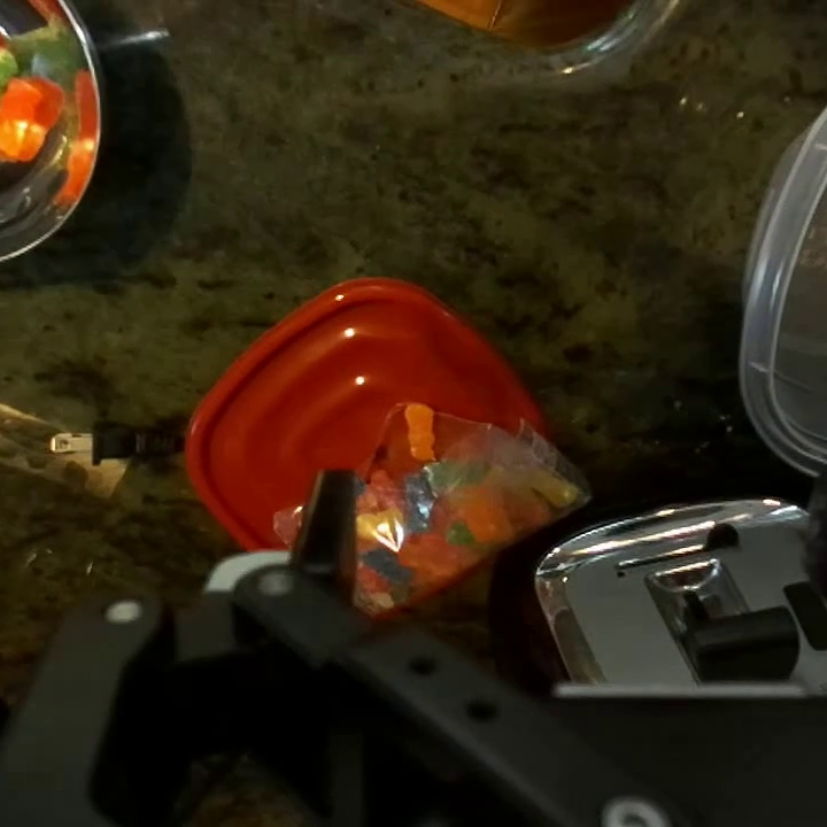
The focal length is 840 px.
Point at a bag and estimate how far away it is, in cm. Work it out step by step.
Location: (442, 504)
Endpoints: (390, 413), (483, 562)
Apparent size = sqrt((483 - 390)^2 + (562 - 413)^2) = 176 px
Physical size ≈ 8.3 cm
Depth = focal length * physical size / apparent size = 840 * 8.3 / 176 = 39.6 cm
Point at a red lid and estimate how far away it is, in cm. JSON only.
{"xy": [285, 414], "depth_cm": 39.6}
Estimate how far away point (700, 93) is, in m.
0.35
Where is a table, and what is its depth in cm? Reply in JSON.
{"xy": [596, 311], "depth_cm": 39.2}
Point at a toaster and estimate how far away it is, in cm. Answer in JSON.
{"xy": [630, 619], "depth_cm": 35.5}
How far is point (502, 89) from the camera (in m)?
0.35
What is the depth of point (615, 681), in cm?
32.7
